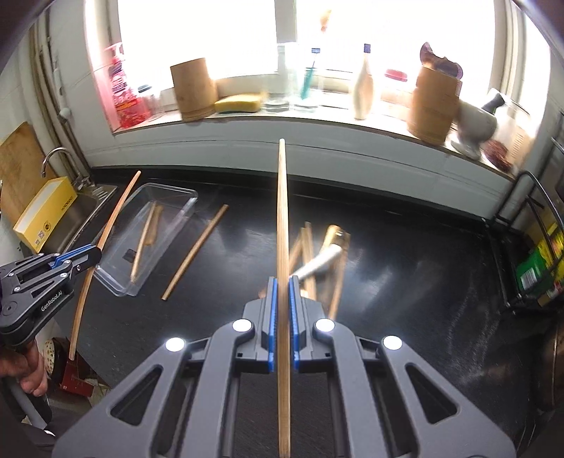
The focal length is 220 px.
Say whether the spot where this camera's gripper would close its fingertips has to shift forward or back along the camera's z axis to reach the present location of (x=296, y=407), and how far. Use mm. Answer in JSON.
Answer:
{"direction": "forward", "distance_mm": 84}

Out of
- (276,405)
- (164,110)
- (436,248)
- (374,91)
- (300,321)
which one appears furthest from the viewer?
(164,110)

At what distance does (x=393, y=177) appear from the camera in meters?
0.388

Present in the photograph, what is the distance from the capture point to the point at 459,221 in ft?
1.253

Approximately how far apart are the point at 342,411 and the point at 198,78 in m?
0.496

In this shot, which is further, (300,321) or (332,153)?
(332,153)

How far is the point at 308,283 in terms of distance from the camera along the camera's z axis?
1.059 ft

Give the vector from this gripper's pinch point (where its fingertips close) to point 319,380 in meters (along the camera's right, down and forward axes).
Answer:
(0.047, 0.164, 0.108)

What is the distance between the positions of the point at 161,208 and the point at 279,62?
16.53 inches

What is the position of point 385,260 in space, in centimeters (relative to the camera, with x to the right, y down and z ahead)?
(18.3, 5.3, 35.7)

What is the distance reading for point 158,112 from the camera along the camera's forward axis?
0.461 meters

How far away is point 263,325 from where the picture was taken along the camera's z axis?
0.259 feet

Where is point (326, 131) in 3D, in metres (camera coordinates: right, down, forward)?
(0.080, -0.183, 0.363)

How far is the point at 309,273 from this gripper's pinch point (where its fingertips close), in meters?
0.203

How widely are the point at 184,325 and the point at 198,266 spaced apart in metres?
0.110

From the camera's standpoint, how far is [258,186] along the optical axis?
49.0cm

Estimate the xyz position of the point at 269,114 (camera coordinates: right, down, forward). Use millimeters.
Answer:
(-27, -226, 374)

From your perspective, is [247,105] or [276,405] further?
[247,105]

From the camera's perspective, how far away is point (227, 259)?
1.222 feet

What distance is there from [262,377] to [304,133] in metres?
0.411

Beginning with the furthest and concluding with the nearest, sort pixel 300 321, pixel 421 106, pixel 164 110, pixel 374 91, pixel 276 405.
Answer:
1. pixel 164 110
2. pixel 374 91
3. pixel 421 106
4. pixel 276 405
5. pixel 300 321

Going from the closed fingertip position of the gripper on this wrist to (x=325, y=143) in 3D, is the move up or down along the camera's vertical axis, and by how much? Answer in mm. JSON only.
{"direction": "up", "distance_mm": 203}

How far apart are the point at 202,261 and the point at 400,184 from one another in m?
0.418

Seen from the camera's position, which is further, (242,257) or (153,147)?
(153,147)

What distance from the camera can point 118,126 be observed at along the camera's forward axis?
1.598 feet

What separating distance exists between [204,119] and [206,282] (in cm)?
33.5

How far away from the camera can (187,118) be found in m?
0.396
